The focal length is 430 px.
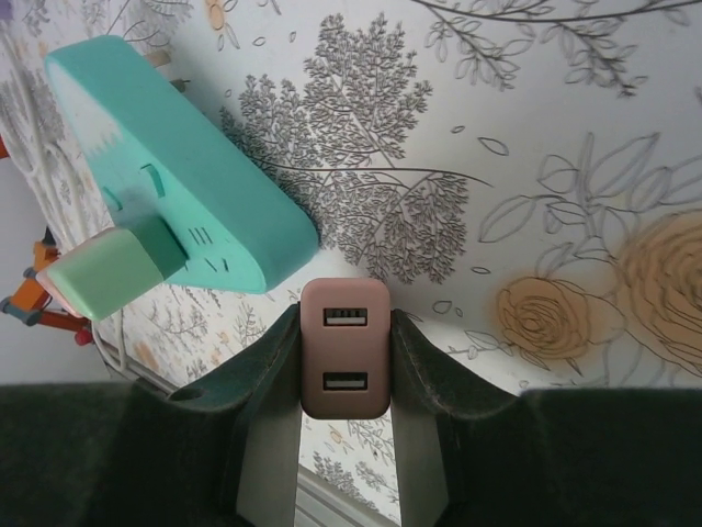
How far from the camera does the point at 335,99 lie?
0.475ft

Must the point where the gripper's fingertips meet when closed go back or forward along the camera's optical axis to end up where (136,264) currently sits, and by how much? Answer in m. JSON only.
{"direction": "forward", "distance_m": 0.031}

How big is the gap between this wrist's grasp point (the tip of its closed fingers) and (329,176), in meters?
0.053

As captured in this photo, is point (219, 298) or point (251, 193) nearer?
point (251, 193)

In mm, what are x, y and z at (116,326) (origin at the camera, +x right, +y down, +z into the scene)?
(-287, 79, 521)

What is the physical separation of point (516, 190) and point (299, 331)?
71mm

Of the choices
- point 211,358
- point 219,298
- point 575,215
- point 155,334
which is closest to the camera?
point 575,215

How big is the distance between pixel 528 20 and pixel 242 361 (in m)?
0.099

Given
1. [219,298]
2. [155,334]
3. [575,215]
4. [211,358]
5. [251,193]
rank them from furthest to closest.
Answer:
[155,334]
[211,358]
[219,298]
[251,193]
[575,215]

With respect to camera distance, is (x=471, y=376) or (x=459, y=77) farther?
(x=459, y=77)

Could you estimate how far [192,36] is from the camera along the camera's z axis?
0.615 ft

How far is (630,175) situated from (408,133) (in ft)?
0.197

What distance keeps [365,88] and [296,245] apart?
0.064m

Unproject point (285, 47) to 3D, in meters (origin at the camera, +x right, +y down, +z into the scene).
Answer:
(-0.024, -0.076, 0.151)

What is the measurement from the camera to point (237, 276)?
0.575 ft

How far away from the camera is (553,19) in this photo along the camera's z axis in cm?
9.3

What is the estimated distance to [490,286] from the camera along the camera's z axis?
130 mm

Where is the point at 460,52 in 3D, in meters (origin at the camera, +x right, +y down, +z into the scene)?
(0.027, -0.054, 0.110)

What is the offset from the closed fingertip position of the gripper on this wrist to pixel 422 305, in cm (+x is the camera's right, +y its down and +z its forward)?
(2.6, -0.4, 0.4)

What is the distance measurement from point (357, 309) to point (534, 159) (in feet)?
0.203

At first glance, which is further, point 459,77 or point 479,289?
point 479,289

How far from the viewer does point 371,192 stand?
0.149 m

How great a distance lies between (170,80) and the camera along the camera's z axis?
215 mm

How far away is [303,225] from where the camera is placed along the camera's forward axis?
16.9cm

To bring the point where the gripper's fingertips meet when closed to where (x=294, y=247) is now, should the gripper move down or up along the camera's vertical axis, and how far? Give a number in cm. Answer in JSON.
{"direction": "up", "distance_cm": 2.5}

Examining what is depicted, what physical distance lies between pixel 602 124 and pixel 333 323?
0.083m

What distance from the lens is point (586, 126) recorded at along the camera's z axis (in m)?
0.096
